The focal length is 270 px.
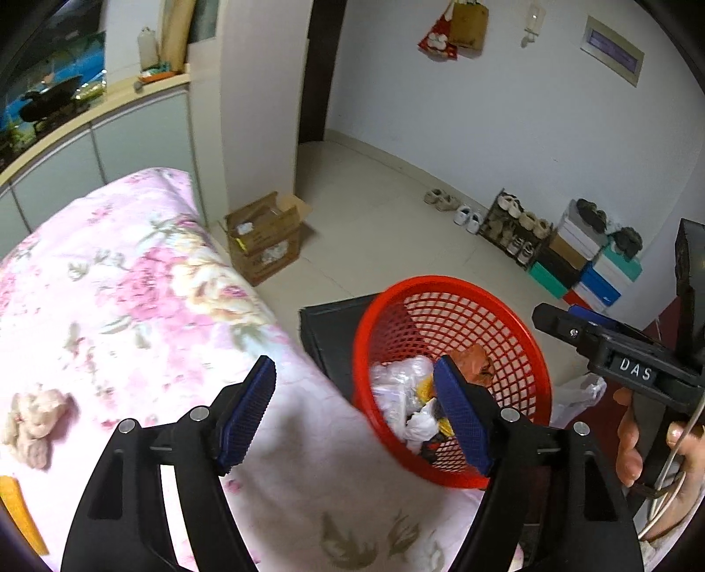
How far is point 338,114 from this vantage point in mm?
1934

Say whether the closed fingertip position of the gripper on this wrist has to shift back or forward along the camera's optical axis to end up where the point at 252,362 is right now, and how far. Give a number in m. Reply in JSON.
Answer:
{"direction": "forward", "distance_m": 0.035}

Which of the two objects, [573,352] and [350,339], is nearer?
[350,339]

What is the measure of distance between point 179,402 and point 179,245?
154 millimetres

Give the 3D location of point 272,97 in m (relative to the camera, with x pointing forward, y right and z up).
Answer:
(0.697, -0.262, 0.642)

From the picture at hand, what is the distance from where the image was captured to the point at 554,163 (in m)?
1.141

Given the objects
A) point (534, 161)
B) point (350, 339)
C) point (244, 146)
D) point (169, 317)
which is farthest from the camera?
point (534, 161)

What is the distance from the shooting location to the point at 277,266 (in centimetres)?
108.6

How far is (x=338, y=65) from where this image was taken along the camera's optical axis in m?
1.603

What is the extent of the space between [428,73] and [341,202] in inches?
42.88

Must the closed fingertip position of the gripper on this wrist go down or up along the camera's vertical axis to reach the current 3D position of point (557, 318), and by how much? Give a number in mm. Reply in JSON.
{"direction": "up", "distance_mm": 18}

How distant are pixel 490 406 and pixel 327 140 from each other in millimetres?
2465

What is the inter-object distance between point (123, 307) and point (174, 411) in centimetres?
10.3

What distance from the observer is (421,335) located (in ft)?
1.068

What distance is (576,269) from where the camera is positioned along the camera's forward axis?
3.938ft

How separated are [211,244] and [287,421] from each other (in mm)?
190

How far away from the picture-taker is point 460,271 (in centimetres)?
130.3

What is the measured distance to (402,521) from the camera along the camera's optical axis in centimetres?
11.9

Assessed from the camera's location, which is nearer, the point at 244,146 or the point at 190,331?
the point at 190,331

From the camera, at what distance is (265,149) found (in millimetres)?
840

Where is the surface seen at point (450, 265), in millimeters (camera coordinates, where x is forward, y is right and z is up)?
(1320, 499, 141)

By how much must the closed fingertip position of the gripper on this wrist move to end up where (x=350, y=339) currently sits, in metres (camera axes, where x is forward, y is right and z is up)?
(0.284, -0.003, -0.037)

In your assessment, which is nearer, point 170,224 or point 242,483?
point 242,483

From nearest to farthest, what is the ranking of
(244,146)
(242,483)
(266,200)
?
(242,483)
(244,146)
(266,200)

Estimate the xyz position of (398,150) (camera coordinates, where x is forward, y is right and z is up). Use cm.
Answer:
(183.8, 34.8, 107.5)

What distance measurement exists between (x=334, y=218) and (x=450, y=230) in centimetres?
68.7

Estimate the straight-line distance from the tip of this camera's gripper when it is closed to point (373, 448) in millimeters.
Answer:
69
